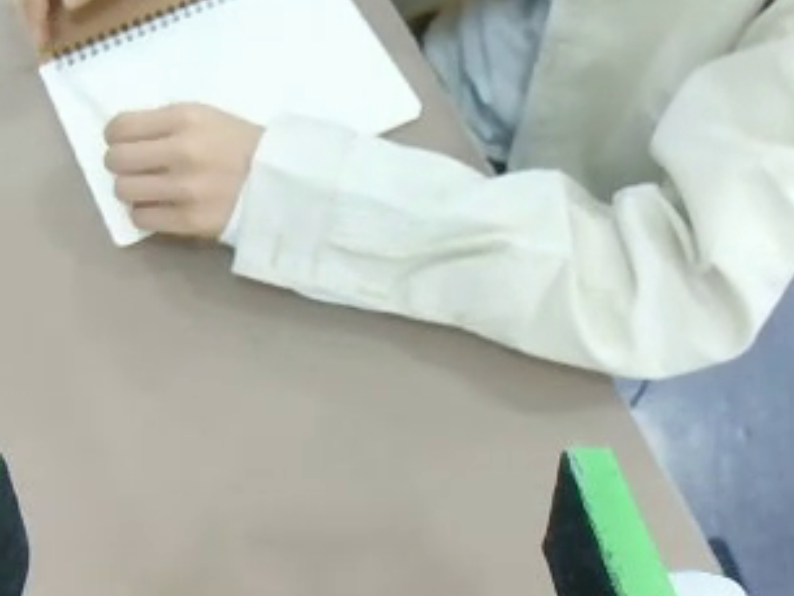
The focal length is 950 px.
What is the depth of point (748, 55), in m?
0.479
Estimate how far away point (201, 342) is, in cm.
53.1
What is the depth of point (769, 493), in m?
1.443
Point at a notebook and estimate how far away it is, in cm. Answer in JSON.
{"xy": [253, 32], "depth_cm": 61.0}
